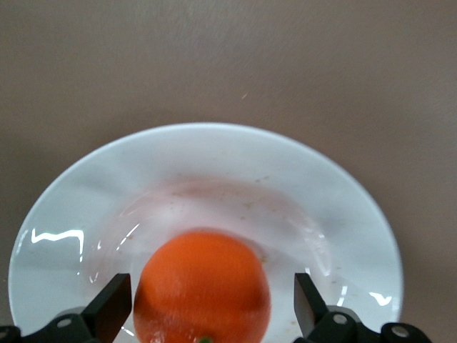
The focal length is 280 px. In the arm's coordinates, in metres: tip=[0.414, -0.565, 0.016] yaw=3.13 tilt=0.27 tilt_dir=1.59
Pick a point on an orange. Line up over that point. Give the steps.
Orange: pixel (203, 292)
Spot straight below the gripper: (213, 279)
Error right in the image: about -0.002 m
Error up in the image: about 0.015 m, ignoring height (the point only appears below the landing spot because of the viewpoint)
Image right, in the arm's axes = (cos(yaw), sin(yaw)) = (cos(3.13), sin(3.13)) = (-1.000, 0.012)
Image up, in the arm's axes = (-sin(yaw), cos(yaw)) = (-0.012, -1.000)
Move = error right * image right + error up * image up = -0.002 * (-1.000, 0.012) + 0.015 * (-0.012, -1.000) = (0.002, -0.015) m
New position = tip + move = (0.414, -0.565) + (0.002, -0.015) = (0.416, -0.580) m
Distance to move = sqrt(0.002^2 + (-0.015)^2) = 0.015 m
Lined up to begin with (within 0.02 m)? 0.015 < 0.02, so yes
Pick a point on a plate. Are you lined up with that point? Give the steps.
Plate: pixel (248, 182)
Spot straight below the gripper: (213, 279)
Error right in the image: about 0.022 m
Error up in the image: about 0.054 m
Image right, in the arm's axes = (cos(yaw), sin(yaw)) = (cos(3.13), sin(3.13)) = (-1.000, 0.012)
Image up, in the arm's axes = (-sin(yaw), cos(yaw)) = (-0.012, -1.000)
Move = error right * image right + error up * image up = 0.022 * (-1.000, 0.012) + 0.054 * (-0.012, -1.000) = (-0.023, -0.054) m
New position = tip + move = (0.414, -0.565) + (-0.023, -0.054) = (0.391, -0.619) m
Distance to move = sqrt((-0.023)^2 + (-0.054)^2) = 0.059 m
Lined up (within 0.02 m)? 0.059 >= 0.02, so no
